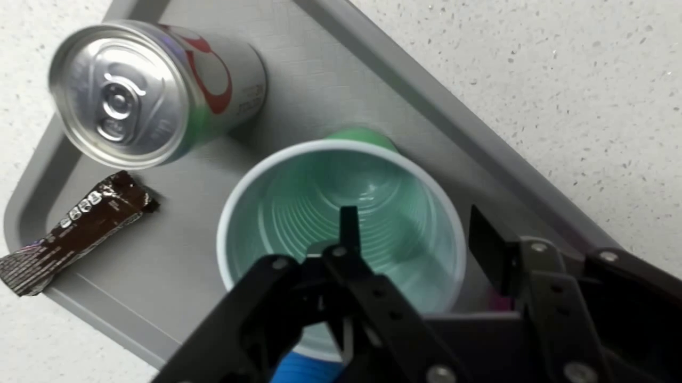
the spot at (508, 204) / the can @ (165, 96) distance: 21.2 centimetres.
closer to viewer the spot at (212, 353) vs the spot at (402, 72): The spot at (212, 353).
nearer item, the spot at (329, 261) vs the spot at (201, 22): The spot at (329, 261).
